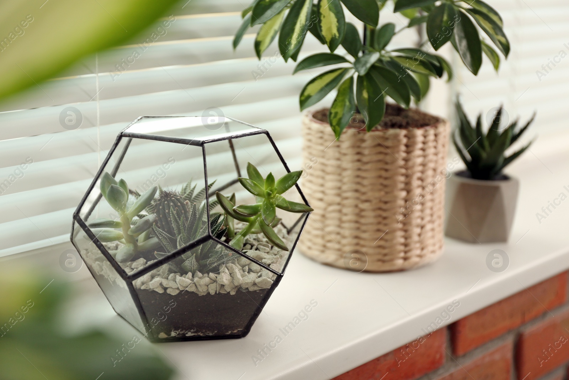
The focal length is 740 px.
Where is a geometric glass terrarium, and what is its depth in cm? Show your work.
Location: (190, 225)
Endpoints: (136, 326), (243, 123)
Span in pixels = √((243 − 136)² + (326 − 123)²) = 229 px
Physical span ≈ 21.0 cm
Depth = focal length × physical span ÷ span in pixels = 740 × 21.0 ÷ 229 = 67.9 cm
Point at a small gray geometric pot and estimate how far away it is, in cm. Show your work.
Location: (480, 208)
Endpoints: (446, 213), (515, 203)
Span in pixels = √((515 − 446)² + (213 − 203)²) = 70 px
Physical span ≈ 8.7 cm
Depth = focal length × physical span ÷ span in pixels = 740 × 8.7 ÷ 70 = 92.0 cm
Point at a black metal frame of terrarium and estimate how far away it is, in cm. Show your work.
Location: (171, 256)
Endpoints: (181, 340), (183, 116)
Span in pixels = √((183 − 181)² + (340 − 116)²) = 224 px
Physical span ≈ 20.6 cm
Depth = focal length × physical span ÷ span in pixels = 740 × 20.6 ÷ 224 = 68.1 cm
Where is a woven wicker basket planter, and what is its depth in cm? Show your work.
Location: (375, 195)
Endpoints: (346, 268), (401, 129)
Span in pixels = √((401 − 346)² + (268 − 129)²) = 149 px
Physical span ≈ 16.4 cm
Depth = focal length × physical span ÷ span in pixels = 740 × 16.4 ÷ 149 = 81.4 cm
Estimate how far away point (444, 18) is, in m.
0.719
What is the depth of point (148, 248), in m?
0.646
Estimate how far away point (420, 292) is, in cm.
80.8
